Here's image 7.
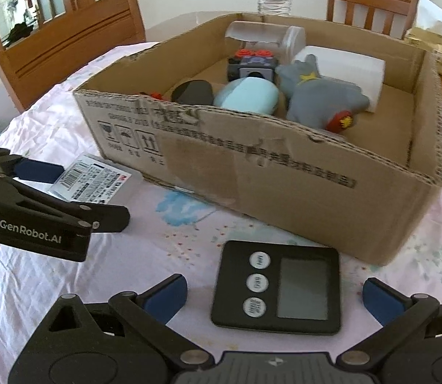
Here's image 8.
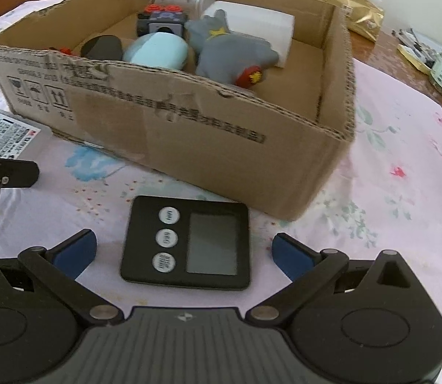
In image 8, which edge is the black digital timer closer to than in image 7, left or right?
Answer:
left
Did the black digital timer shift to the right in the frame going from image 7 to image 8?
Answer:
no
